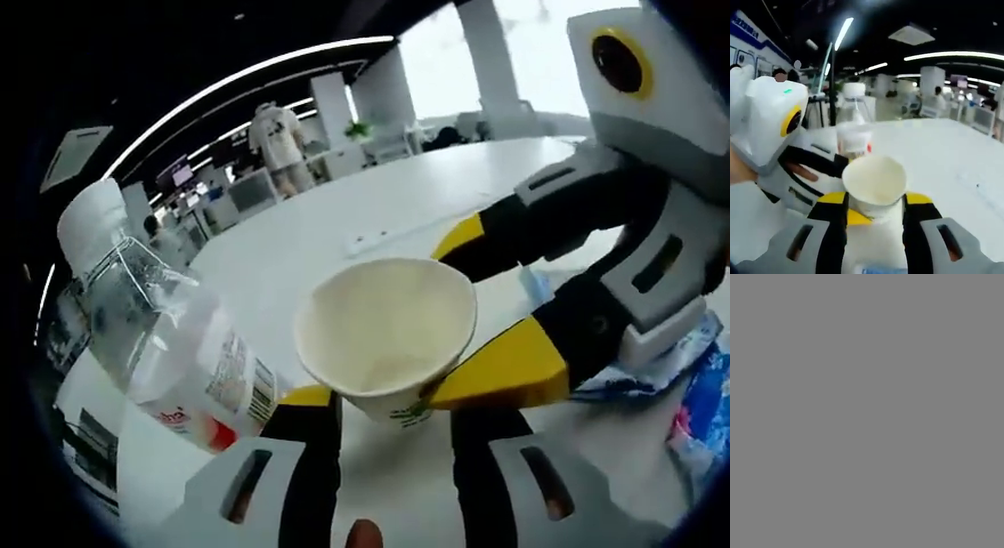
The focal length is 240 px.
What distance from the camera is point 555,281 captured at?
0.164 m

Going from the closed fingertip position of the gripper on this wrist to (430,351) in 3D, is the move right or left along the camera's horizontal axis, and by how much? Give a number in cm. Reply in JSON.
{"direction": "right", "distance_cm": 2.1}

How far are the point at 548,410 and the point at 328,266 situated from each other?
11.17 inches

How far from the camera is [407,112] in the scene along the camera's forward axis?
376.3 centimetres

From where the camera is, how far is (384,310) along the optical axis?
110 millimetres

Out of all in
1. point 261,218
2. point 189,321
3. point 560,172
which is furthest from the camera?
point 261,218

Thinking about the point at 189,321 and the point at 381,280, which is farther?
the point at 381,280

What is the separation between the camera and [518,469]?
4.7 centimetres

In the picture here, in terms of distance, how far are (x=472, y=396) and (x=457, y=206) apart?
35.7 cm

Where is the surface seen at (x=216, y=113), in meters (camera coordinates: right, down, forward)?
(-3.590, -3.482, 3.138)

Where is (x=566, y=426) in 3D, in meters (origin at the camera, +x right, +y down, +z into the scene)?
(0.105, 0.086, 0.094)

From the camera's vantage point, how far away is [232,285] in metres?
0.351

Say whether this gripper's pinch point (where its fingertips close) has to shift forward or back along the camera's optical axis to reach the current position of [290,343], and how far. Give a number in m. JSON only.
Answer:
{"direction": "forward", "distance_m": 0.087}

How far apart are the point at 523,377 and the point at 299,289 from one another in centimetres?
27.3

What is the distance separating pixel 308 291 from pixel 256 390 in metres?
0.201

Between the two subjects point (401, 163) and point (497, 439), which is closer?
point (497, 439)

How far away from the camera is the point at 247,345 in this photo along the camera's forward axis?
90mm

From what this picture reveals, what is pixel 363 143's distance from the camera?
9.001ft

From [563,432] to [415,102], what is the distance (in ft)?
15.341

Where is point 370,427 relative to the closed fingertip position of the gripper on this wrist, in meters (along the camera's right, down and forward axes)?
(-0.009, 0.042, 0.009)

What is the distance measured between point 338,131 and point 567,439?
5716mm

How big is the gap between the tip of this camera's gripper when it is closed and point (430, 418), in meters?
0.044

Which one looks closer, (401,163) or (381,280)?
(381,280)

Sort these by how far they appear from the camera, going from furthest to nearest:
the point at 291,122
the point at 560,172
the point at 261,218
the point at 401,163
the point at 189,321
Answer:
the point at 291,122 > the point at 401,163 > the point at 261,218 > the point at 560,172 > the point at 189,321

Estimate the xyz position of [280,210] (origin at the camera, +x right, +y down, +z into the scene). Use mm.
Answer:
(-328, -215, 668)

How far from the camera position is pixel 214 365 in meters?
0.063

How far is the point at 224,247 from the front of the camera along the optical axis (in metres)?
0.556
